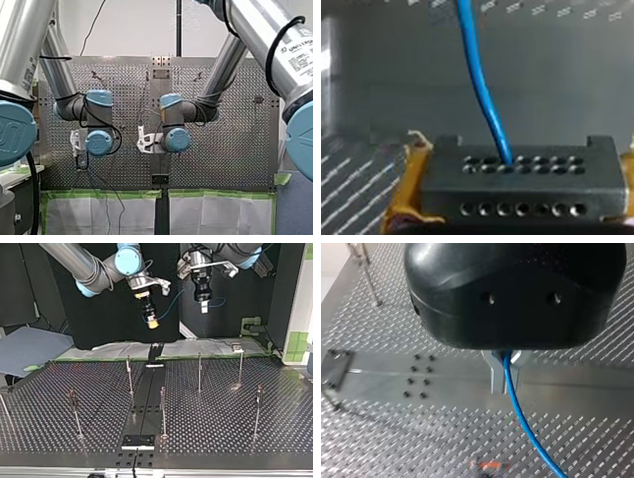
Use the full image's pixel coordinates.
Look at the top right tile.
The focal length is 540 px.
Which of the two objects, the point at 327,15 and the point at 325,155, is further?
the point at 325,155

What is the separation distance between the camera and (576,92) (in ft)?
1.378

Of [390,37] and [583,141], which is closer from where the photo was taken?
[583,141]

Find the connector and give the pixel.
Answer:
(529,184)

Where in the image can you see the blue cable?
[469, 48]

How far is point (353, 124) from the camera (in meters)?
0.478

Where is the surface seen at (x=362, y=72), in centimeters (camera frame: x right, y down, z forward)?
(-9.6, -3.8, 46.5)

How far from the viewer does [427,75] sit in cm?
45.0

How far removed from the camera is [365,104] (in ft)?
1.544

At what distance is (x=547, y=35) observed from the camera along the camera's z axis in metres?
0.417

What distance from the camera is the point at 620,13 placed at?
399 mm

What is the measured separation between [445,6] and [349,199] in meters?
0.193

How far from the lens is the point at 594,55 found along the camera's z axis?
16.16 inches

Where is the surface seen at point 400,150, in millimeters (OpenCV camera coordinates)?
(-66, 28, 472)

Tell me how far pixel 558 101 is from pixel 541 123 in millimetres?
22

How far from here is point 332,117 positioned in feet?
1.579

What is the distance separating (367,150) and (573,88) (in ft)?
0.611

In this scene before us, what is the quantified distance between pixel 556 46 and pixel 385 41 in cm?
14.0

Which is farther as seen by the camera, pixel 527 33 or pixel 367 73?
pixel 367 73
